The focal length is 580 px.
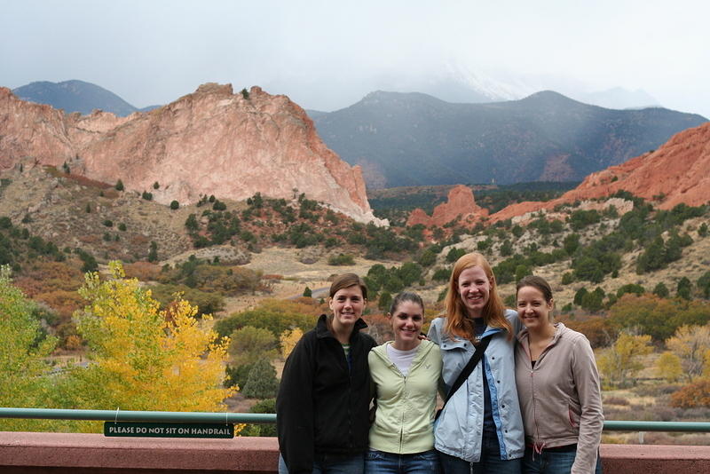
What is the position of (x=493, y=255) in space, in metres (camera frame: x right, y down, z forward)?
(10.38, 1.36, 43.47)

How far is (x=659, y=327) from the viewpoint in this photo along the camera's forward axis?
20312 mm

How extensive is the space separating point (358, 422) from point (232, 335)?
19.8 m

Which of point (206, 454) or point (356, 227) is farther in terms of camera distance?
point (356, 227)

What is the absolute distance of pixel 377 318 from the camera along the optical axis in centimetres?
2486

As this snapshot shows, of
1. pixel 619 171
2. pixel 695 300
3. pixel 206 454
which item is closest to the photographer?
pixel 206 454

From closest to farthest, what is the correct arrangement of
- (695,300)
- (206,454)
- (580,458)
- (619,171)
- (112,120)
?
1. (580,458)
2. (206,454)
3. (695,300)
4. (619,171)
5. (112,120)

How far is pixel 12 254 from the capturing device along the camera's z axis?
43031mm

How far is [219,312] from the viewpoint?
3108 cm

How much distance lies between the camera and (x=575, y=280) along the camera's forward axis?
31.4 m

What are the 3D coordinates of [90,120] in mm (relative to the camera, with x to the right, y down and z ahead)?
(-34893, -15423, 76875)

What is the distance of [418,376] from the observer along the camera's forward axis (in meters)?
2.79

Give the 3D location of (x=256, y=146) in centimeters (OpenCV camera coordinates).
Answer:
(-1160, -1066, 6881)

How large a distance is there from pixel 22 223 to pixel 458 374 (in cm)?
6093

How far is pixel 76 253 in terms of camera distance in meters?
49.0

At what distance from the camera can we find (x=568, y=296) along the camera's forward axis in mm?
28891

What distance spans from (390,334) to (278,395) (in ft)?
69.1

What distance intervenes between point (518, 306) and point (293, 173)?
226 ft

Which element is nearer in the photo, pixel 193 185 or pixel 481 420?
pixel 481 420

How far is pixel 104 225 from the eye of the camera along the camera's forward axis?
5800 centimetres

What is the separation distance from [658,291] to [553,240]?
1787 centimetres

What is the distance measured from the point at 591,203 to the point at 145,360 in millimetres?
51105

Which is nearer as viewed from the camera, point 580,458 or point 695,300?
point 580,458
